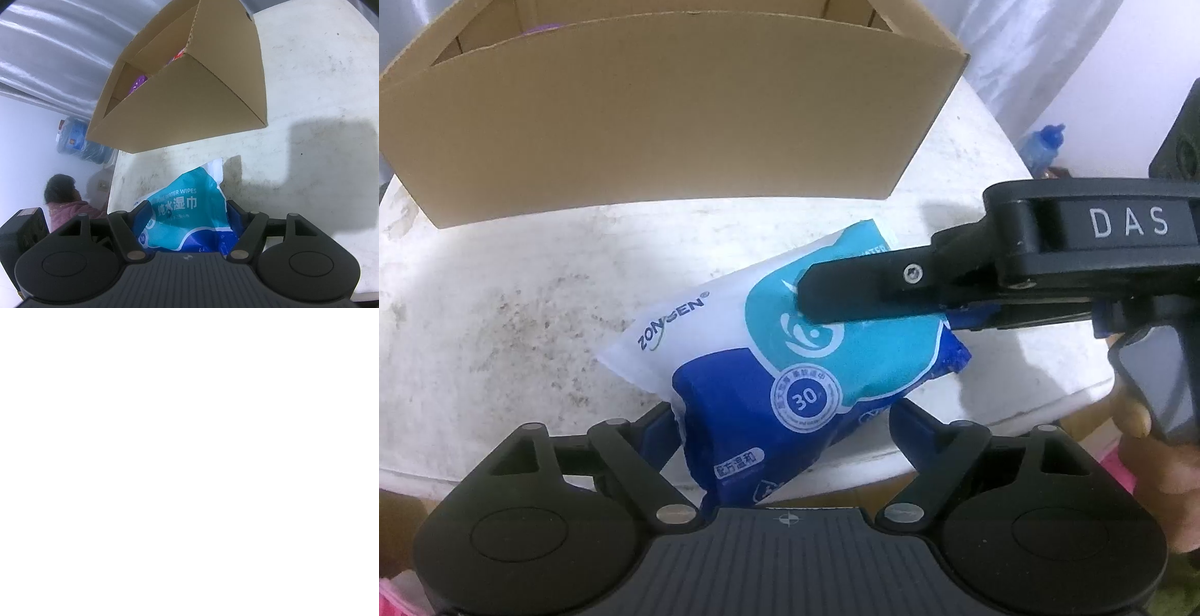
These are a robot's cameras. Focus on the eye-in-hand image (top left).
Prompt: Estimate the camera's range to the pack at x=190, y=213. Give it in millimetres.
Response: 116 mm.

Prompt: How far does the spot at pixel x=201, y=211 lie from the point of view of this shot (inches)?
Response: Its depth is about 4.6 in.

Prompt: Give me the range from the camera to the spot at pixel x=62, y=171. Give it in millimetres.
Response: It's roughly 1034 mm from the lens.

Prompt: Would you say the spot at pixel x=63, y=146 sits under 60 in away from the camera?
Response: Yes

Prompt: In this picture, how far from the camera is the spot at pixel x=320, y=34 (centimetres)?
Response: Looks like 11.7 cm.

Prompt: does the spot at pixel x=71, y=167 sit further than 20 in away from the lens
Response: Yes

